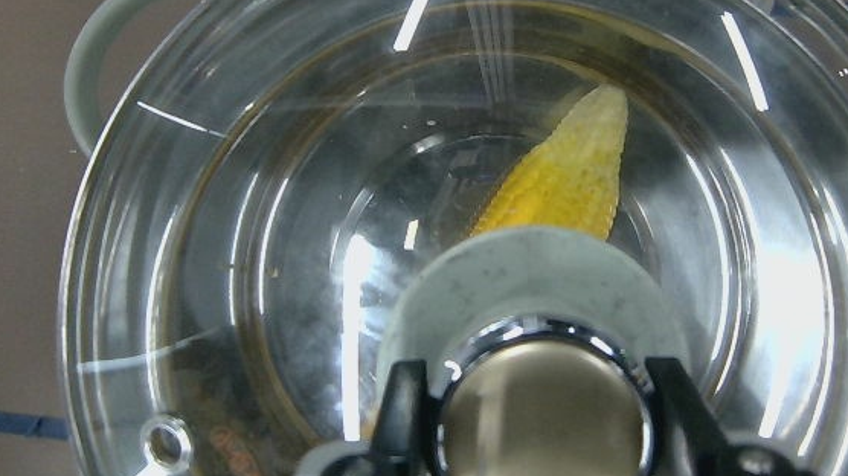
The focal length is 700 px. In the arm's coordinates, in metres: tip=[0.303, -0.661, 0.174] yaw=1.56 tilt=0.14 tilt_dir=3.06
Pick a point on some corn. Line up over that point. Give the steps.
Corn: at (565, 180)
Going straight down, the gripper lands at: (535, 402)
Offset right in the picture ≈ 0.017 m
Offset up in the picture ≈ 0.049 m
Picture right, in the arm's axes = (cos(yaw), sin(yaw)) = (cos(1.56), sin(1.56)) = (0.011, 1.000)
Picture up, in the arm's axes = (-sin(yaw), cos(yaw)) = (-1.000, 0.011)
Move = offset right × picture right + offset up × picture up = 0.017 × (0.011, 1.000) + 0.049 × (-1.000, 0.011) = (-0.049, 0.018) m
Goal = tip + move = (0.303, -0.661) + (-0.049, 0.018) = (0.254, -0.643) m
Distance to move = √((-0.049)² + 0.018²) = 0.052 m
Lined up before moving (within 0.02 m)? 0.052 ≥ 0.02, so no
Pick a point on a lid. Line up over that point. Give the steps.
Lid: at (321, 133)
Going straight down, the gripper lands at: (535, 402)
Offset right in the picture ≈ -0.065 m
Offset up in the picture ≈ 0.065 m
Picture right, in the arm's axes = (cos(yaw), sin(yaw)) = (cos(1.56), sin(1.56)) = (0.011, 1.000)
Picture up, in the arm's axes = (-sin(yaw), cos(yaw)) = (-1.000, 0.011)
Move = offset right × picture right + offset up × picture up = -0.065 × (0.011, 1.000) + 0.065 × (-1.000, 0.011) = (-0.066, -0.064) m
Goal = tip + move = (0.303, -0.661) + (-0.066, -0.064) = (0.237, -0.725) m
Distance to move = √((-0.066)² + (-0.064)²) = 0.092 m
Lined up before moving (within 0.02 m)? 0.092 ≥ 0.02, so no
